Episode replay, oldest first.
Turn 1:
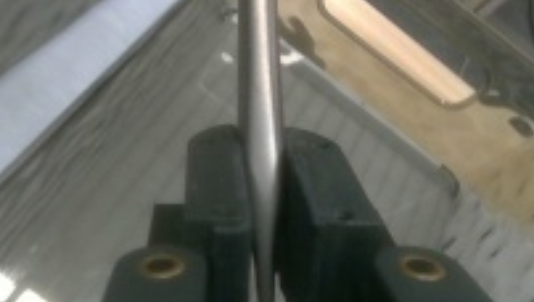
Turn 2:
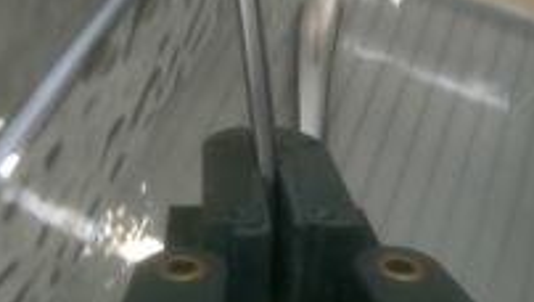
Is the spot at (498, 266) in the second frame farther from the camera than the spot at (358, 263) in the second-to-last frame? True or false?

true

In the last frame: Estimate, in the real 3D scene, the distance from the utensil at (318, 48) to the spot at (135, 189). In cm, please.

9

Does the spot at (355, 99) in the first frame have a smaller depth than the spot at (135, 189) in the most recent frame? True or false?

false

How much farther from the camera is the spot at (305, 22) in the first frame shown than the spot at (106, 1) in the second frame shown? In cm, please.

4

